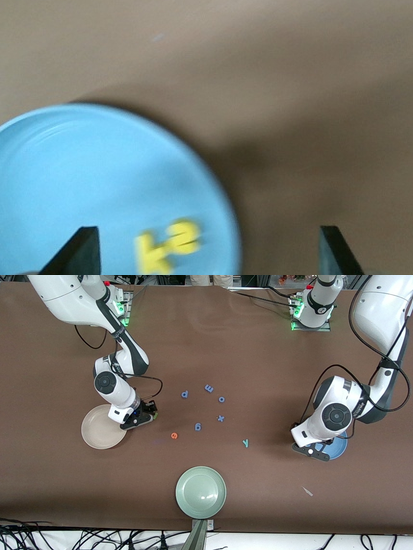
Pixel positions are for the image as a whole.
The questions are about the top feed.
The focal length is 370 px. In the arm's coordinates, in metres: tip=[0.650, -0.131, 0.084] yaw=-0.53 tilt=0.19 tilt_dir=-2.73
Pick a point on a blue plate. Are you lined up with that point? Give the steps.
Blue plate: at (68, 185)
Going straight down, the gripper lands at: (233, 154)
Gap right in the image ≈ -0.118 m
Gap up in the image ≈ -0.025 m
Image right, in the arm's axes = (cos(yaw), sin(yaw)) = (cos(-0.53), sin(-0.53)) = (0.863, -0.506)
Image up, in the arm's axes = (-sin(yaw), cos(yaw)) = (0.506, 0.863)
Move = gap right × image right + gap up × image up = -0.118 × (0.863, -0.506) + (-0.025) × (0.506, 0.863) = (-0.114, 0.038) m
Goal = tip + move = (0.650, -0.131) + (-0.114, 0.038) = (0.536, -0.093) m
Length of the move = √((-0.114)² + 0.038²) = 0.120 m
Lined up (within 0.02 m)? 0.120 ≥ 0.02, so no
